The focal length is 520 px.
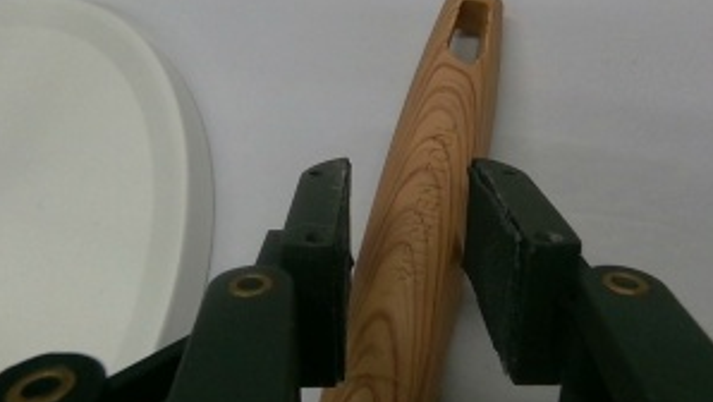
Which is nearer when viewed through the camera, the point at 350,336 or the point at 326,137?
the point at 350,336

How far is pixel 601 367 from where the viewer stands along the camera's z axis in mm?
62

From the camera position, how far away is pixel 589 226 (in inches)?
4.73

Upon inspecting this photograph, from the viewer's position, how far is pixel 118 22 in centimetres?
17.8

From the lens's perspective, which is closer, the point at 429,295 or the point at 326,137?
the point at 429,295

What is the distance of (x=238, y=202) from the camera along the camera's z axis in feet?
0.50

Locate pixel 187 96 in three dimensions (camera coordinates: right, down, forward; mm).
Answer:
(-53, -33, 167)

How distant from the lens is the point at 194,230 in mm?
145

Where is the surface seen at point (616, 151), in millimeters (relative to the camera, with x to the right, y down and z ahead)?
(64, -12, 124)

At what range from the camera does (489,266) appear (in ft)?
0.28

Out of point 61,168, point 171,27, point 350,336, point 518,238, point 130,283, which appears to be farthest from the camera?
point 171,27

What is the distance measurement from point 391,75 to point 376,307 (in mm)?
80

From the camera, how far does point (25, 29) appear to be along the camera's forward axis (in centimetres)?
19.2

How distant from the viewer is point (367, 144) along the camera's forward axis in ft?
0.48

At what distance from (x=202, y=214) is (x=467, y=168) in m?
0.08

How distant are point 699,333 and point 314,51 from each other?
0.432 ft

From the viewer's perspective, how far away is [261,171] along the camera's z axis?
154 millimetres

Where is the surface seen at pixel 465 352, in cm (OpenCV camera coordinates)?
(2.5, 3.5, 12.0)

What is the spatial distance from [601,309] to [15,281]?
15.9 cm

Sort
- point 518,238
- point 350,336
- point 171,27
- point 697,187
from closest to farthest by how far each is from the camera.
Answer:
point 518,238
point 350,336
point 697,187
point 171,27

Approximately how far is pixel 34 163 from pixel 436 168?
0.14 metres

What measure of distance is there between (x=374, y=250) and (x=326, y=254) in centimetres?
2.6

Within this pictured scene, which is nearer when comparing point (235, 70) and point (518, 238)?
point (518, 238)
